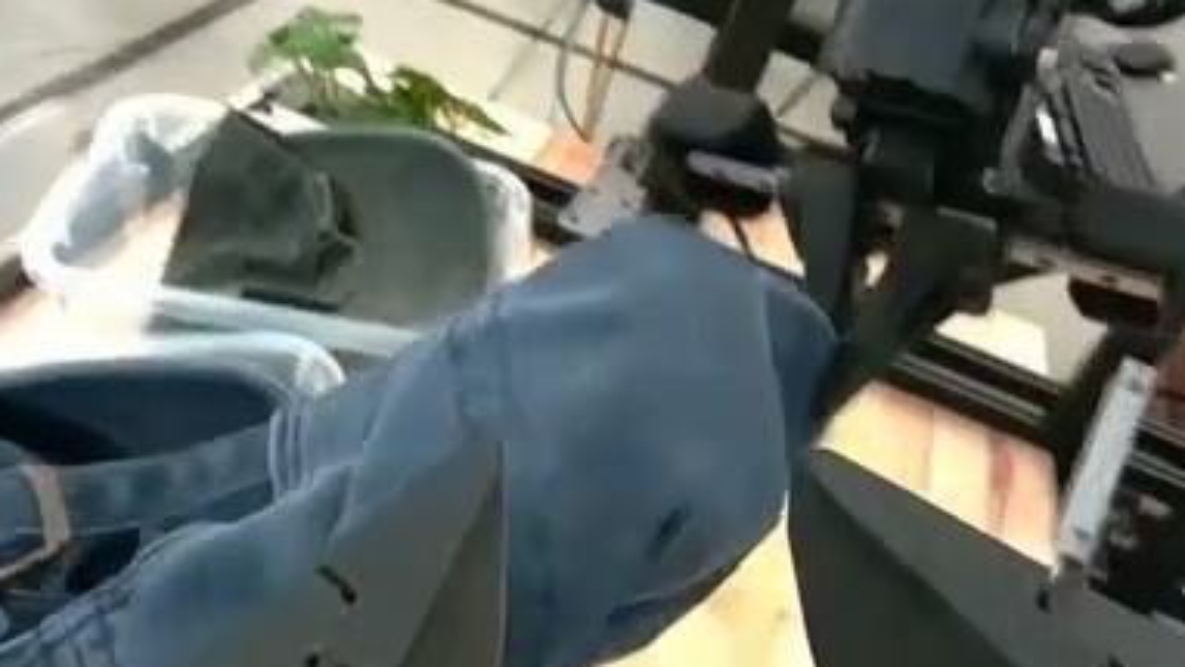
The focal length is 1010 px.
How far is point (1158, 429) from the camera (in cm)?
81.6
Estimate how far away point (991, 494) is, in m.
0.755
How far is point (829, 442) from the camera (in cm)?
75.8
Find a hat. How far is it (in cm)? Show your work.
Location: (336, 221)
Endpoints: (192, 192), (492, 242)
Apparent size = √((492 - 192)² + (242 - 192)²) = 304 px
Real size ≈ 19.5 cm
Distance = focal length · real size / apparent size = 1010 · 19.5 / 304 = 64.8 cm
